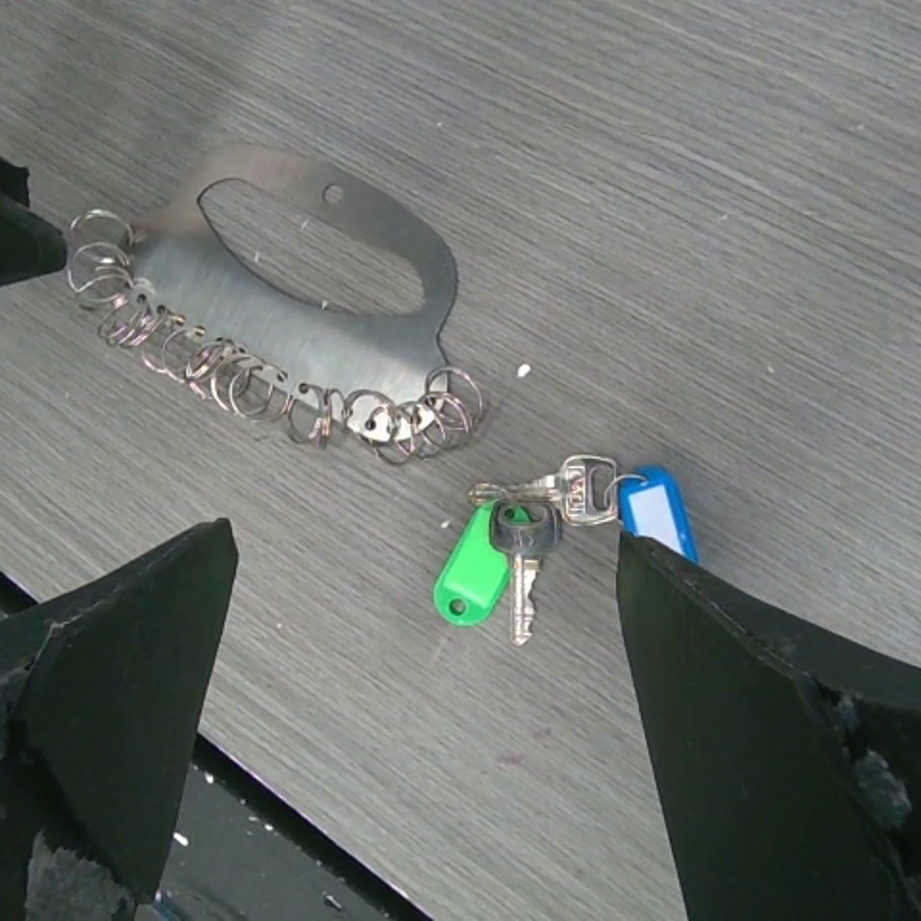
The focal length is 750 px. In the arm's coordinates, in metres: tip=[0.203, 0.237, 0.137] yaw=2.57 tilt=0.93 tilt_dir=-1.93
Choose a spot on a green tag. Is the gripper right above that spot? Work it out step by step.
Green tag: pixel (472, 584)
Going straight down, the gripper lands at: (517, 521)
Gap right in the image ≈ -0.016 m
Gap up in the image ≈ -0.022 m
Image right, in the arm's axes = (cos(yaw), sin(yaw)) = (cos(2.57), sin(2.57)) = (-0.841, 0.541)
Image up, in the arm's axes = (-sin(yaw), cos(yaw)) = (-0.541, -0.841)
Move = gap right × image right + gap up × image up = -0.016 × (-0.841, 0.541) + (-0.022) × (-0.541, -0.841) = (0.025, 0.010) m
New position = tip + move = (0.203, 0.237) + (0.025, 0.010) = (0.228, 0.247) m
Distance to move = √(0.025² + 0.010²) = 0.027 m
Lined up (within 0.02 m)? 0.027 ≥ 0.02, so no
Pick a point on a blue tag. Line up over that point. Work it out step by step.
Blue tag: pixel (651, 499)
Going straight down, the gripper lands at: (517, 521)
Gap right in the image ≈ 0.045 m
Gap up in the image ≈ 0.008 m
Image right, in the arm's axes = (cos(yaw), sin(yaw)) = (cos(2.57), sin(2.57)) = (-0.841, 0.541)
Image up, in the arm's axes = (-sin(yaw), cos(yaw)) = (-0.541, -0.841)
Move = gap right × image right + gap up × image up = 0.045 × (-0.841, 0.541) + 0.008 × (-0.541, -0.841) = (-0.042, 0.018) m
New position = tip + move = (0.203, 0.237) + (-0.042, 0.018) = (0.161, 0.255) m
Distance to move = √((-0.042)² + 0.018²) = 0.046 m
Lined up already (within 0.02 m)? 0.046 ≥ 0.02, so no
